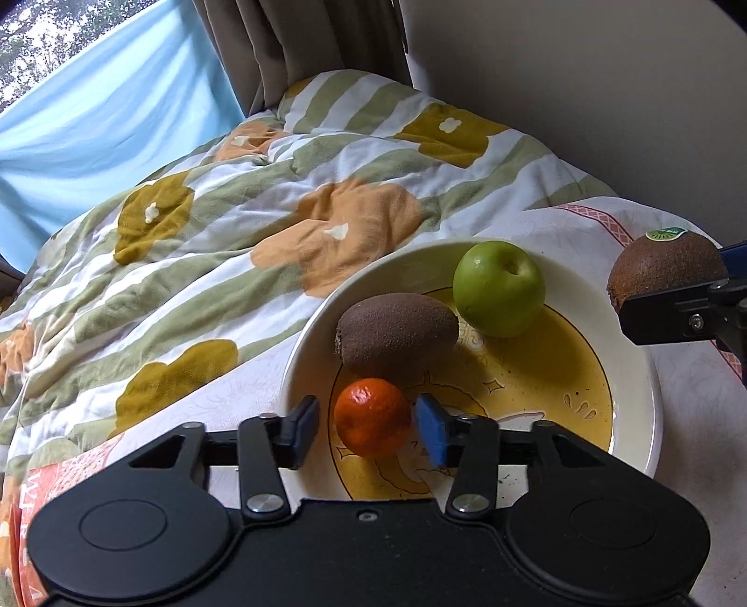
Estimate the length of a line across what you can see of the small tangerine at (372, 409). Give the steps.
Real span ~ 4.0 cm
Endpoints: (372, 377), (372, 458)
Span in pixels = 458 - 377 = 81 px
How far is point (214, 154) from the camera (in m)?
0.829
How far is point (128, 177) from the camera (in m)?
0.986
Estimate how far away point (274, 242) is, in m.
0.551
